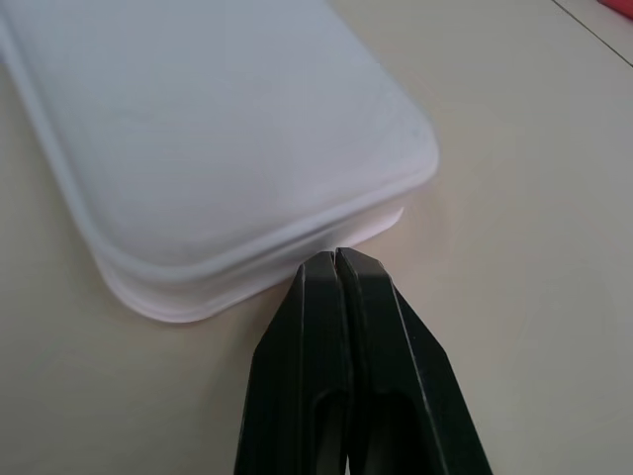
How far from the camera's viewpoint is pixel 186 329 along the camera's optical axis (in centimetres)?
9.0

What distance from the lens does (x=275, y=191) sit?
0.087 m

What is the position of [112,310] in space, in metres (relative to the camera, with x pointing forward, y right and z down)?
(0.090, -0.046, 0.017)

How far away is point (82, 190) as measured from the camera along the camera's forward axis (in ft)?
0.262

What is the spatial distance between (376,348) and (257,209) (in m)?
0.040

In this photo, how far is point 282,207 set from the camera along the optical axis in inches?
3.35

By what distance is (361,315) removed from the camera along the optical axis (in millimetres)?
65

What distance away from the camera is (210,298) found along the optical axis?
3.50 inches

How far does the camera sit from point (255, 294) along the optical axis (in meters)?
0.095

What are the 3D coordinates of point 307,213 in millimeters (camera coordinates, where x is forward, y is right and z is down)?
(86, -1, -5)

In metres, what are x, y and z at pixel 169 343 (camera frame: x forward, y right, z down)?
(0.090, -0.033, 0.025)

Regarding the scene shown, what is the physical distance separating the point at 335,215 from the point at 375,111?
3.6 cm

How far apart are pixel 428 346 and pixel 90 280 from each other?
0.254 feet

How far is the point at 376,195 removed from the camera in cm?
9.2

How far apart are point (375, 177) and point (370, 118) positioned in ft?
0.064

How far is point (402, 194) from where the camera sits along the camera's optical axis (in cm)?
9.8

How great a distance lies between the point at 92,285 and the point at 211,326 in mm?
30
